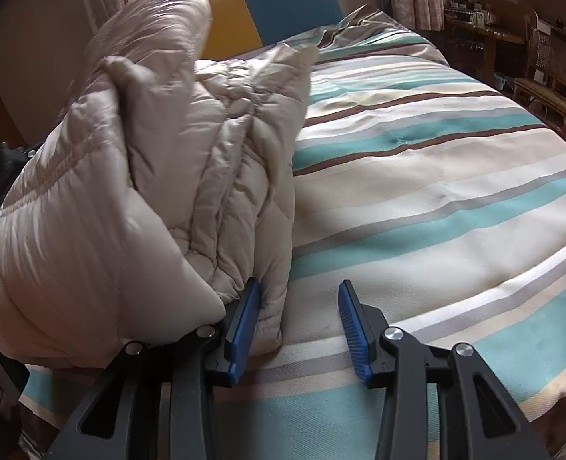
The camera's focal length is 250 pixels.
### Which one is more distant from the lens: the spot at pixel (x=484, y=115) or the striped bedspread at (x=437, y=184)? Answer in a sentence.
Measured from the camera, the farther of the spot at pixel (x=484, y=115) and the striped bedspread at (x=437, y=184) is the spot at pixel (x=484, y=115).

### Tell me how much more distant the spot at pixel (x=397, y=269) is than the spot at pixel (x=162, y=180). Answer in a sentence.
The depth gap between the spot at pixel (x=162, y=180) and the farther spot at pixel (x=397, y=269) is 4.2 centimeters.

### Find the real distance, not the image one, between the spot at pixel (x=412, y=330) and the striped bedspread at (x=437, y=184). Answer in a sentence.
Taking depth into account, the spot at pixel (x=412, y=330) and the striped bedspread at (x=437, y=184) are 10.9 centimeters apart.

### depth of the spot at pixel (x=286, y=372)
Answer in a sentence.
The photo places the spot at pixel (x=286, y=372) at a depth of 10.9 centimeters.

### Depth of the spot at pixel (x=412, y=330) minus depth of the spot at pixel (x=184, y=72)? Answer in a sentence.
The distance from the camera to the spot at pixel (x=412, y=330) exceeds that to the spot at pixel (x=184, y=72) by 2.1 centimeters.

